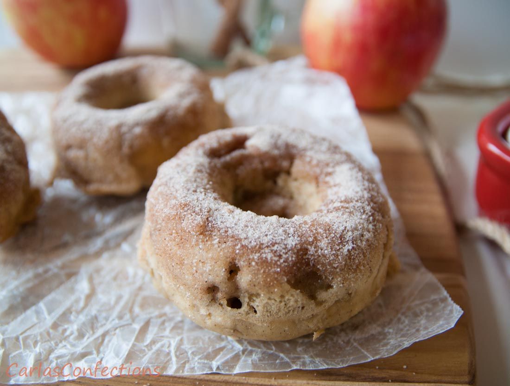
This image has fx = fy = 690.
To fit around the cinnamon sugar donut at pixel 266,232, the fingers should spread 8 cm.
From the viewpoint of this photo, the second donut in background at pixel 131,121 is 28 cm away.
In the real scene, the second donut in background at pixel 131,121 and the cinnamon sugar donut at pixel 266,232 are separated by 9 cm, point to point.
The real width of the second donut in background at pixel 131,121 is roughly 7 cm.
